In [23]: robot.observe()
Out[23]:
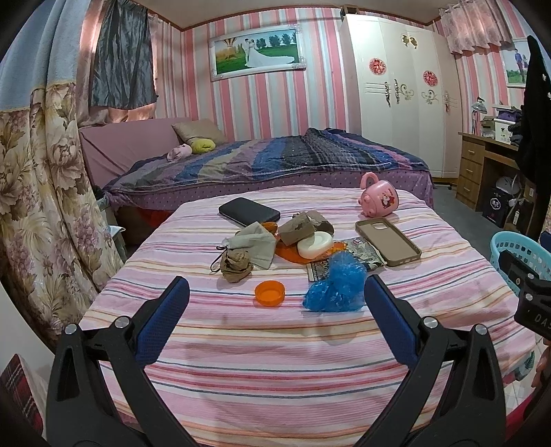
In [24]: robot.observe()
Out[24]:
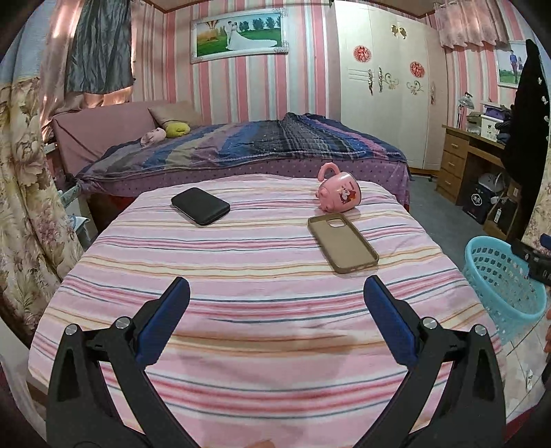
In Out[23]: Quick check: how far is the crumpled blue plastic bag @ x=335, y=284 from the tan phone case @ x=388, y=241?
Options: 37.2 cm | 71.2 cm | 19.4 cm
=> 19.4 cm
